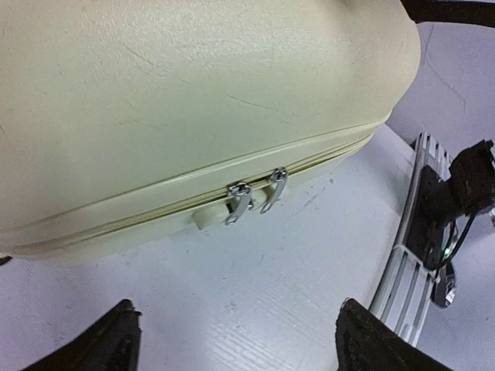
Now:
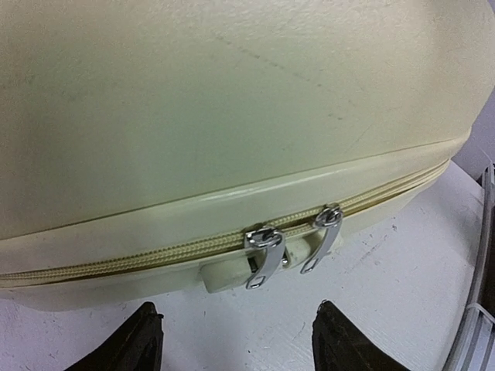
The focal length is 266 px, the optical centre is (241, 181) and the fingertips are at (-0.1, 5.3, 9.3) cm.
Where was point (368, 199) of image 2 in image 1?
[306, 163]
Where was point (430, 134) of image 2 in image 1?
[351, 121]
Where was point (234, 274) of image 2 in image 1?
[217, 215]
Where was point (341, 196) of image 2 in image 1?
[287, 163]
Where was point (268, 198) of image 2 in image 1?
[239, 168]
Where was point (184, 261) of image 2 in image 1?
[182, 210]
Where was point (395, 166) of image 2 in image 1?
[325, 142]
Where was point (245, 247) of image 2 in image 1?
[228, 196]
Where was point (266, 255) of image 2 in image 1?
[240, 201]
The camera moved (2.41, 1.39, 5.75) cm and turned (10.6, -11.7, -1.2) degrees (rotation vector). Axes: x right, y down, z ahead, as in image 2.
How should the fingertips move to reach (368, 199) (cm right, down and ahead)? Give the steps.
In image 1: (306, 163)
Lens distortion: too large to triangulate
Depth by eye ≈ 12.1 cm
Right of the camera ≈ 6.3 cm
Down from the camera ≈ 0.9 cm
Offset = (right, down, depth) - fingertips = (6.3, 0.9, 12.1) - (-0.1, 5.3, 9.3) = (6.4, -4.4, 2.8) cm
Between the fingers? no
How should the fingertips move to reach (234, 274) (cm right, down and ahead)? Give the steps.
In image 1: (217, 215)
Lens distortion: small
Without the rotation = (217, 215) rotated by (-10.6, 11.7, 1.2) degrees = (271, 267)
Disparity in x = 271 - 234 = 37 px
Pixels from centre = 271 - 241 = 30 px
Depth = (focal length × move right - pixels from centre × move ahead) / disparity = (266 × 2.41 - 30 × 5.75) / 37 = (641.06 - 172.5) / 37 = 468.56 / 37 = 12.7 cm
Right of the camera ≈ -0.3 cm
Down from the camera ≈ 4.7 cm
Offset = (right, down, depth) - fingertips = (-0.3, 4.7, 12.7) - (-0.1, 5.3, 9.3) = (-0.2, -0.6, 3.4) cm
Between the fingers? no
